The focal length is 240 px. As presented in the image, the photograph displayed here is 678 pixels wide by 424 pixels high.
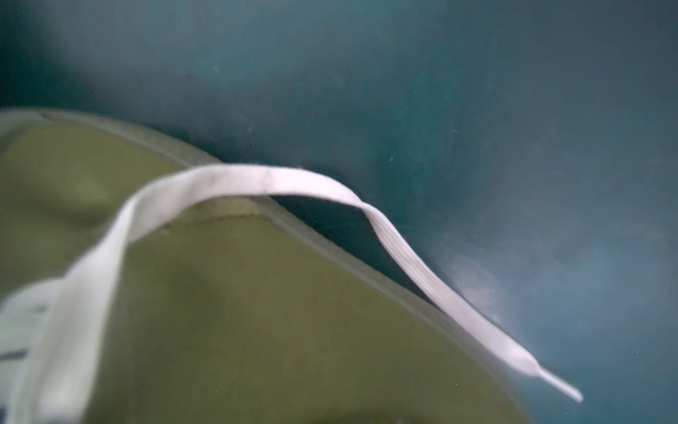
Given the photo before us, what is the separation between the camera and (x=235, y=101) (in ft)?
0.390

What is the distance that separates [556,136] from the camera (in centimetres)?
10.3

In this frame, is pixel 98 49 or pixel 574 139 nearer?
pixel 574 139

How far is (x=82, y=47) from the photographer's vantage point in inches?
4.96

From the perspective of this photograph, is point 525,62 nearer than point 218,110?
Yes

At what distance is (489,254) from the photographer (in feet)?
0.374

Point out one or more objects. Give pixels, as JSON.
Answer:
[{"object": "lace", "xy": [421, 264]}]

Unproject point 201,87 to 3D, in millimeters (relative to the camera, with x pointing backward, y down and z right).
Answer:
(-120, -57, -72)

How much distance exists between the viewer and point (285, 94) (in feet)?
0.380

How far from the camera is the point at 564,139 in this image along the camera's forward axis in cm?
10.3

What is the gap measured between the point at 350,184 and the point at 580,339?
0.131m

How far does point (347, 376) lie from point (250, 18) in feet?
0.470

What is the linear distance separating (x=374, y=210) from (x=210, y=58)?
107 mm

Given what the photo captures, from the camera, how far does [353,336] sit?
3.21 inches

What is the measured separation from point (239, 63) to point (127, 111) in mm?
68

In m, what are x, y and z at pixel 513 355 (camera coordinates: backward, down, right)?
(-0.116, 0.067, 0.084)

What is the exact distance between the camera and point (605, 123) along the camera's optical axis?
100 millimetres
